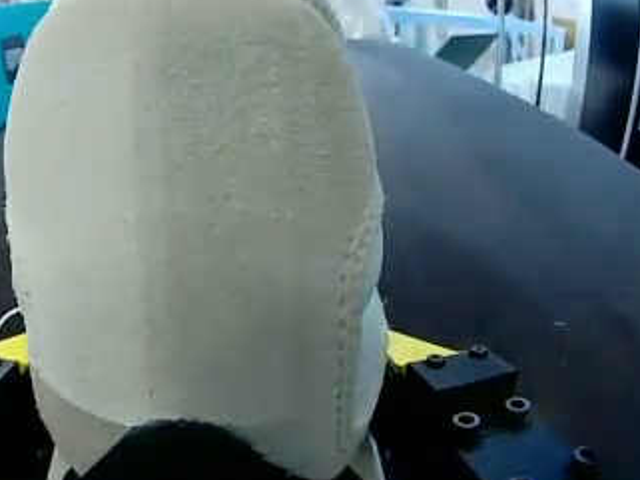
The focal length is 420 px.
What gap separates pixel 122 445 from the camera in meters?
0.05

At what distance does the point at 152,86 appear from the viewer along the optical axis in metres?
0.04

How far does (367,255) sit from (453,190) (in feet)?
0.75

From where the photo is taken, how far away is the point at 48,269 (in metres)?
0.05

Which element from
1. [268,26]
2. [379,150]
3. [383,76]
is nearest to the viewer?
[268,26]

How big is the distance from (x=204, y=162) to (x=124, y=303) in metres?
0.02

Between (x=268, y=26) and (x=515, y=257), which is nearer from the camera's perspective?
(x=268, y=26)

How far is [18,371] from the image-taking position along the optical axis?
0.06m

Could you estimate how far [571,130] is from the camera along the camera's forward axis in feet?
1.31

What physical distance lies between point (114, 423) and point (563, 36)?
2.82m

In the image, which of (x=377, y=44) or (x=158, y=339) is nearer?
(x=158, y=339)

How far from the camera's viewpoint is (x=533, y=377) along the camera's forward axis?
14.2 cm

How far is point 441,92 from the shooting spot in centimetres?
49.8

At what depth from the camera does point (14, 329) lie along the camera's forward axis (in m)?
0.14

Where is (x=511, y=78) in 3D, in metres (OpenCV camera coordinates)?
(0.948, -0.697, 1.757)

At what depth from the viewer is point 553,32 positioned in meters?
2.06

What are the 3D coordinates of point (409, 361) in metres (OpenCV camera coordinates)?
(0.019, 0.025, 0.084)

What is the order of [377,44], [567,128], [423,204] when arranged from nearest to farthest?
[423,204], [567,128], [377,44]

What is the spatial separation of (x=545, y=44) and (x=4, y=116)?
1933 millimetres

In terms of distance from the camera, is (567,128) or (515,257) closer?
(515,257)

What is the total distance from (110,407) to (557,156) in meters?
0.38

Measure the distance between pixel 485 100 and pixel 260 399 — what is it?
50.9 cm

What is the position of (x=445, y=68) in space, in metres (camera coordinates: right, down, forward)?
(0.221, -0.269, 0.640)
